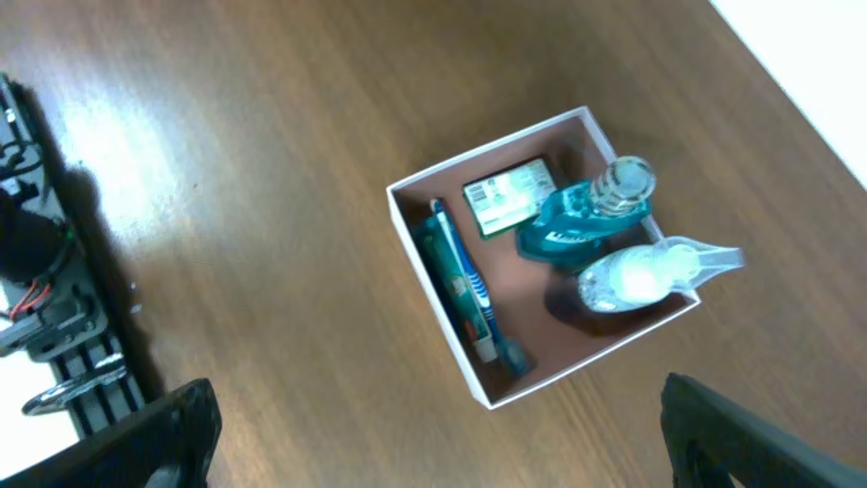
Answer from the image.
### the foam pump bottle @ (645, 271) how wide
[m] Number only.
0.035

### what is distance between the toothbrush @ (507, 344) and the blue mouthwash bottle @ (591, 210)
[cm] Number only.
16.3

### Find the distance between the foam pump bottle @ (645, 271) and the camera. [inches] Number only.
12.1

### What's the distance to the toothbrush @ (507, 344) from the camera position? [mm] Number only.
416

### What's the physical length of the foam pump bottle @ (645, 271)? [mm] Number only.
103

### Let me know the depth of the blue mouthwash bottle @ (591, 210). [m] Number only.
0.313

